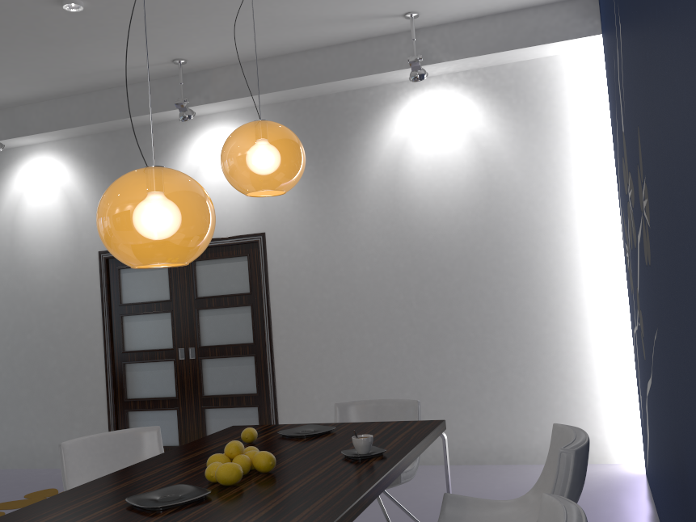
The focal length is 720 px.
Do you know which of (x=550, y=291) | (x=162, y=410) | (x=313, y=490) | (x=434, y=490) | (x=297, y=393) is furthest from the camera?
(x=162, y=410)

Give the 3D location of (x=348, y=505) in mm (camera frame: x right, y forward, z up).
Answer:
(3, 2074, -707)

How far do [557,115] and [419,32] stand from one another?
1272 millimetres

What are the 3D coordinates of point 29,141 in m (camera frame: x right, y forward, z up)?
(-3.11, 7.10, 1.17)

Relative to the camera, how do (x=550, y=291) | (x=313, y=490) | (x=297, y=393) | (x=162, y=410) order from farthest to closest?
(x=162, y=410) → (x=297, y=393) → (x=550, y=291) → (x=313, y=490)

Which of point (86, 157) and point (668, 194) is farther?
point (86, 157)

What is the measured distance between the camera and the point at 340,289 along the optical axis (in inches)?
242

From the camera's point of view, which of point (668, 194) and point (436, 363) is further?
point (436, 363)

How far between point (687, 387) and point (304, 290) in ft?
14.3

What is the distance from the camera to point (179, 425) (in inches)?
261

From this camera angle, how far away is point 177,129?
22.1ft

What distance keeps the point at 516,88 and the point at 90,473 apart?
417cm

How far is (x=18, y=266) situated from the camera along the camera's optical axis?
23.8 ft

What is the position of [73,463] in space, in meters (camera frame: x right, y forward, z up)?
(-1.34, 3.54, -0.99)

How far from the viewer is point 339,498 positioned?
216 centimetres

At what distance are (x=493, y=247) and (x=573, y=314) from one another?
81cm

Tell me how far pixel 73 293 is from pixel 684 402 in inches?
239

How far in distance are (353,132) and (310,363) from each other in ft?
6.65

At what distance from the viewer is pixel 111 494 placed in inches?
96.9

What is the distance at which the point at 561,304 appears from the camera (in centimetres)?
555

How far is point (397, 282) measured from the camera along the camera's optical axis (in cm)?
599

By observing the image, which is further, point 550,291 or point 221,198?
point 221,198

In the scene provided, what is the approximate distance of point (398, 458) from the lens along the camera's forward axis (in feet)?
8.64
